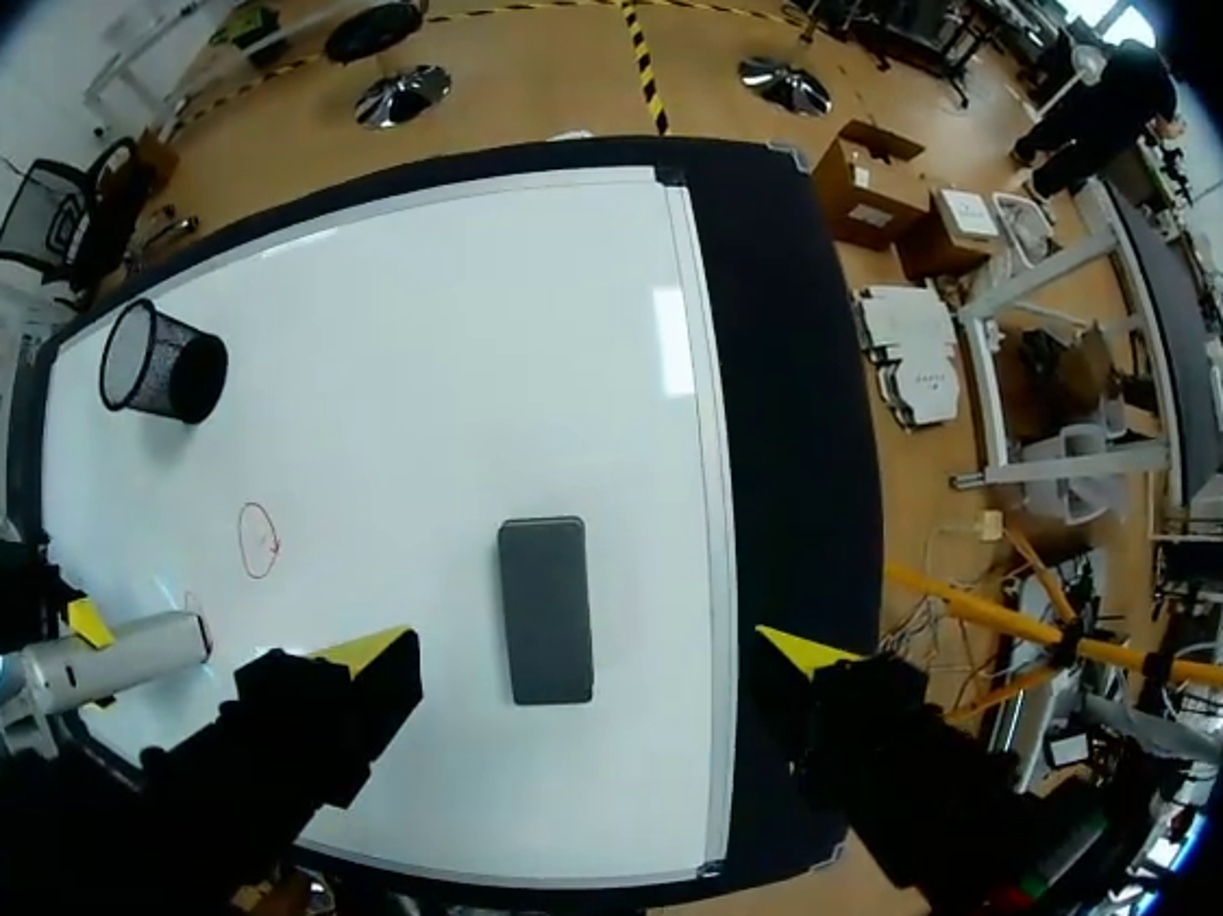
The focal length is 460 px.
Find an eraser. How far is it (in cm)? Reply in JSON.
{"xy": [547, 608], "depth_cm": 25.1}
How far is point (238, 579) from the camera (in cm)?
29.3
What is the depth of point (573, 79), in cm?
115.2
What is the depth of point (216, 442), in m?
0.301
